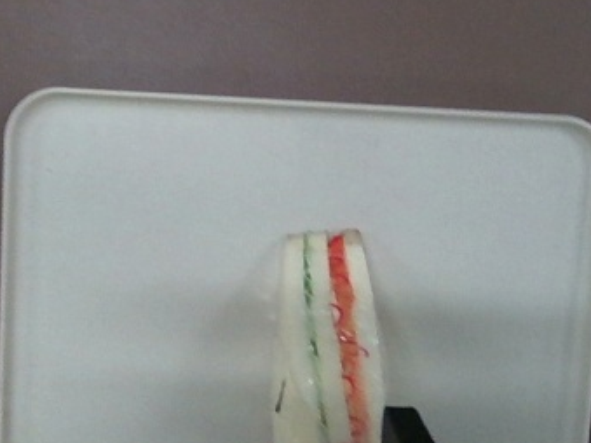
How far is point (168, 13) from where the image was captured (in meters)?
0.41

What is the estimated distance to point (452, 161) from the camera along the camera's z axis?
43.0 cm

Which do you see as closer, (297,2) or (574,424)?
(297,2)

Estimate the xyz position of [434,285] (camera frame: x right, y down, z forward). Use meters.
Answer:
(0.087, 0.040, 0.437)

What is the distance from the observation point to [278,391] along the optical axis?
1.399ft

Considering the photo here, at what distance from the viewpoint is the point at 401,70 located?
425mm

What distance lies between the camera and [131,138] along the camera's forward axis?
1.365 ft

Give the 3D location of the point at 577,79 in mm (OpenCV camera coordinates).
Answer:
(174, -89, 432)

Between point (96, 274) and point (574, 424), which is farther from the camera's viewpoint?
point (574, 424)

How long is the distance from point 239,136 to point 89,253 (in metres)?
0.12

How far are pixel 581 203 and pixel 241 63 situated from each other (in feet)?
0.75

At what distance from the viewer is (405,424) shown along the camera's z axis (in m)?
0.14

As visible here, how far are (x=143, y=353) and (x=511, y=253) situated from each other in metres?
0.24

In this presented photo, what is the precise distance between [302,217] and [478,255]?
0.11 m

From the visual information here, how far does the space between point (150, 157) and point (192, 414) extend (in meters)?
0.17

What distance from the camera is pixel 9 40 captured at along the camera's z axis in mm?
408

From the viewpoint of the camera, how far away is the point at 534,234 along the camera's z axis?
0.44m

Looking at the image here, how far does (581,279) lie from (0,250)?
36.8cm

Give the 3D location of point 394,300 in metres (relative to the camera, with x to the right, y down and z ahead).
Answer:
(0.062, 0.050, 0.436)

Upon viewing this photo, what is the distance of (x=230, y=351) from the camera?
43.4 cm
